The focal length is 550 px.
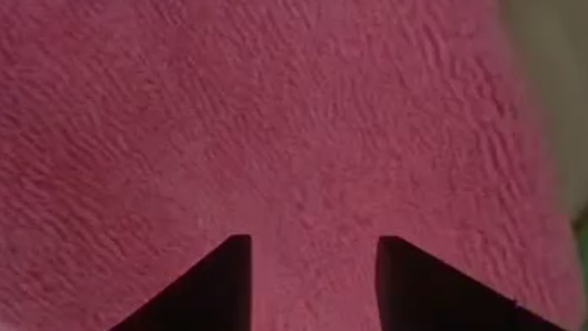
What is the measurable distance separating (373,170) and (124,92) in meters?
0.068

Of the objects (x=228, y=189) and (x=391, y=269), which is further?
(x=228, y=189)

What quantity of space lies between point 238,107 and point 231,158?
0.56 inches

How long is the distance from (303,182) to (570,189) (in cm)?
6.3

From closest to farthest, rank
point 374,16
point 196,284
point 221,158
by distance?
1. point 196,284
2. point 374,16
3. point 221,158

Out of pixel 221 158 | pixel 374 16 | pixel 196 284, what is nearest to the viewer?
pixel 196 284

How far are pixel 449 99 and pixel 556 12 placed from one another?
0.093ft

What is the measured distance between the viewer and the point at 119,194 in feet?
0.503

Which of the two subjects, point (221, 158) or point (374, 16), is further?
point (221, 158)

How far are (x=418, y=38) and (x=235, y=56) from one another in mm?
45

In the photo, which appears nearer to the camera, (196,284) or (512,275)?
(196,284)

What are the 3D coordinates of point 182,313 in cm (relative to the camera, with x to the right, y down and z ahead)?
(-1.4, 1.9, 7.1)

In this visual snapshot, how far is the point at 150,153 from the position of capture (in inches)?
5.91

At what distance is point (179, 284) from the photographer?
8.0cm

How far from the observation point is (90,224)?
0.509 ft

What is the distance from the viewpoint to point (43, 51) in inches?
5.60

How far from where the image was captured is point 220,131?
0.478 feet

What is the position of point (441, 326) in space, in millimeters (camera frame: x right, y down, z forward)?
(20, 22, 76)

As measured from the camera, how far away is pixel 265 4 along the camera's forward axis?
0.133 meters

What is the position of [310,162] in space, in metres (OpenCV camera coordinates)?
(0.004, -0.001, 0.143)

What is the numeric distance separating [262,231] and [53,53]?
0.073 meters

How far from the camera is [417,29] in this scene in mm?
126

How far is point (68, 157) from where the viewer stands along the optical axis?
0.150m
